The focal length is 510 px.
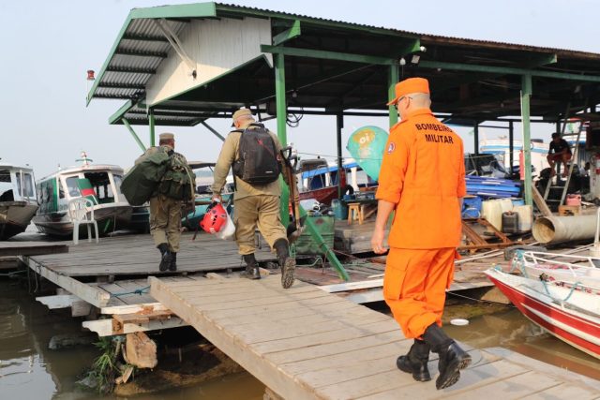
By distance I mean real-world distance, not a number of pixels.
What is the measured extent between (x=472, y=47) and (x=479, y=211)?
3.62 meters

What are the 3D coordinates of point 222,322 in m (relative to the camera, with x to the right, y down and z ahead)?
(-0.63, 1.00, 4.17)

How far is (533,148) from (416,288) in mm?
32052

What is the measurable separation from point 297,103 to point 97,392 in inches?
407

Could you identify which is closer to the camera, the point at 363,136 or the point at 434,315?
the point at 434,315

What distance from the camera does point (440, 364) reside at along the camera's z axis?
283cm

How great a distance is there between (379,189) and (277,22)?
5.22 meters

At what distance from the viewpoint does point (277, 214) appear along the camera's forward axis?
548 cm

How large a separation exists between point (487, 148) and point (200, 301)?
32.2m

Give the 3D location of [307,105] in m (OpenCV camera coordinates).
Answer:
(0.20, -2.69, 14.54)

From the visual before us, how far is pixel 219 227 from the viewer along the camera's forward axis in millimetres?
5453

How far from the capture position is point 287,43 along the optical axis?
9492 millimetres

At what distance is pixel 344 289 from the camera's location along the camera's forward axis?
629 cm

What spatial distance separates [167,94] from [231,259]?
5.40m

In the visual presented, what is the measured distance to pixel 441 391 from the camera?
2.89 metres

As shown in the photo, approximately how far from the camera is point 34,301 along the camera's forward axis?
10500 millimetres

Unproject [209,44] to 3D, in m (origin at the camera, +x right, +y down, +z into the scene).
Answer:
(-1.70, -2.92, 9.61)

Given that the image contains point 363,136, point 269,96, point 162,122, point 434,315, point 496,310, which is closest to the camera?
point 434,315

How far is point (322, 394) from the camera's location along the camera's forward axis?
9.35 ft

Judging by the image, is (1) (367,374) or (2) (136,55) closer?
(1) (367,374)

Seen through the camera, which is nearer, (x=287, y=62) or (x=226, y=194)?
(x=287, y=62)

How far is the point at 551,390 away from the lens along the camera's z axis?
2.95 metres

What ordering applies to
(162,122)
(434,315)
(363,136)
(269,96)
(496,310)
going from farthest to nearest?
(162,122) → (269,96) → (363,136) → (496,310) → (434,315)
